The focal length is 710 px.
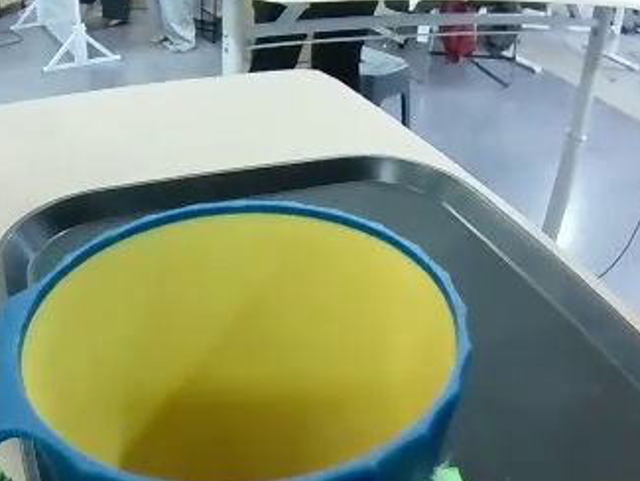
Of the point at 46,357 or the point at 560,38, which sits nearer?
the point at 46,357

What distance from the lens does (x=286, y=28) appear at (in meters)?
1.247

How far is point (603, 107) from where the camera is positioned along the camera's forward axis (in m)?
3.412

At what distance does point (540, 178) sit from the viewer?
8.397ft

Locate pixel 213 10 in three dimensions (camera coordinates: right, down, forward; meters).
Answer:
(-0.503, -1.160, 3.433)

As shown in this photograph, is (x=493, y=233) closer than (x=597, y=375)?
No

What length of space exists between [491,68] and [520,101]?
1.437ft

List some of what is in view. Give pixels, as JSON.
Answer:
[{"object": "mug", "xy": [233, 422]}]

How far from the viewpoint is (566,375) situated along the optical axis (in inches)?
11.79

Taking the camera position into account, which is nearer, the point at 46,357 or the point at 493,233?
the point at 46,357

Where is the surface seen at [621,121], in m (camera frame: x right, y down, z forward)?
(1.487, -0.604, 3.271)

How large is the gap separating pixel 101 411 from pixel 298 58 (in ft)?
5.484

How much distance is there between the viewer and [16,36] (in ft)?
11.752

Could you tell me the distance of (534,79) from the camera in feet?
11.577

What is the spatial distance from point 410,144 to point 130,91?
0.223 m

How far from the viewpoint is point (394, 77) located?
2.224m

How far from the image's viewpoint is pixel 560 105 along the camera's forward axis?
3254mm

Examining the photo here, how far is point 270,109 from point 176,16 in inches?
121.84
